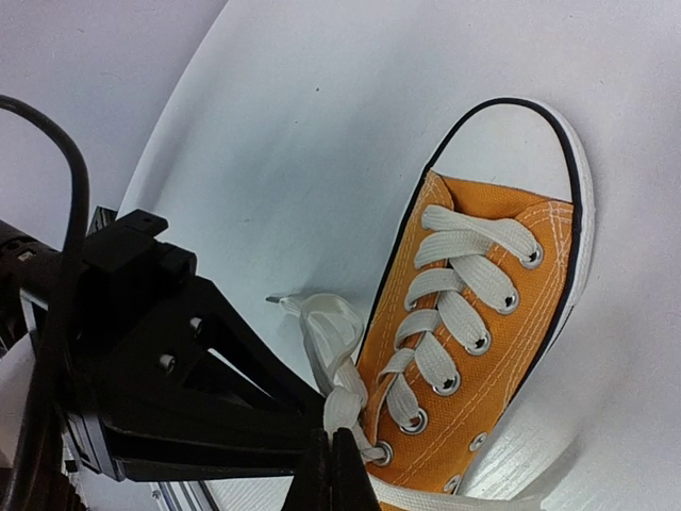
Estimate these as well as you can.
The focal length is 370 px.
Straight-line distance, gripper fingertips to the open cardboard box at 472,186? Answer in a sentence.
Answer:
The camera can't see the open cardboard box from here.
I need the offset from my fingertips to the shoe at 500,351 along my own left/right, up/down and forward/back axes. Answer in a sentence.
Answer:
Move 5.3 centimetres to the right, 1.1 centimetres up and 2.3 centimetres forward.
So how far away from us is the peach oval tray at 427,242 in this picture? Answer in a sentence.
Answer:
There isn't a peach oval tray in this view.
